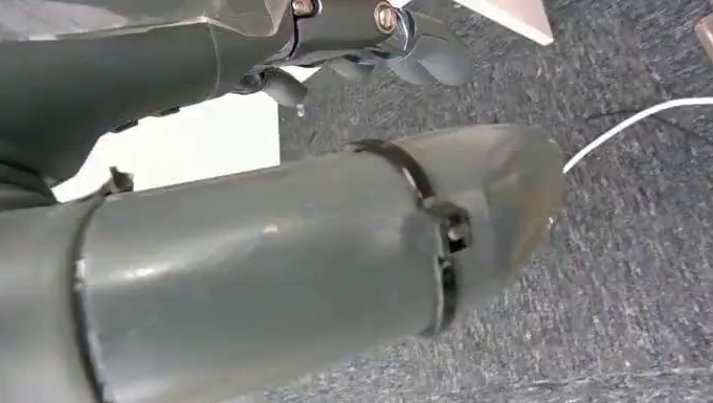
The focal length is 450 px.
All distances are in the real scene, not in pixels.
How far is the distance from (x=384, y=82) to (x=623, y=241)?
0.587 meters

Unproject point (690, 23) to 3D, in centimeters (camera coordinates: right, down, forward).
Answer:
(44.8, -23.9, 58.1)

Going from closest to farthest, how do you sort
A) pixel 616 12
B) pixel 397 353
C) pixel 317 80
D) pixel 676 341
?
1. pixel 676 341
2. pixel 616 12
3. pixel 397 353
4. pixel 317 80

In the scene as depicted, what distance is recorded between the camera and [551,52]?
0.720m

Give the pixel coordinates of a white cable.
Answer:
(678, 103)

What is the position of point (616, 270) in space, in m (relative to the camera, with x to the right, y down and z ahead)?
(0.347, 0.092, 0.594)

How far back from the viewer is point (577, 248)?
2.080ft

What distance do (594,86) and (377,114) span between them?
17.80 inches

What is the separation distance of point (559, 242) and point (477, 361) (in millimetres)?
228

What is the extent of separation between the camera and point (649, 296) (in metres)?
0.561

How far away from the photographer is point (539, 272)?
0.667 meters

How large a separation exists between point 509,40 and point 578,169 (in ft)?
0.912

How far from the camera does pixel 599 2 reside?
0.676 meters

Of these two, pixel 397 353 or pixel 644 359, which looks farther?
pixel 397 353

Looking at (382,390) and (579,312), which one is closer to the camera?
(579,312)

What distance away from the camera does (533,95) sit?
2.385ft

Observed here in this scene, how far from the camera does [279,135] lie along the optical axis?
49.48 inches

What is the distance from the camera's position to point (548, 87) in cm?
71.2
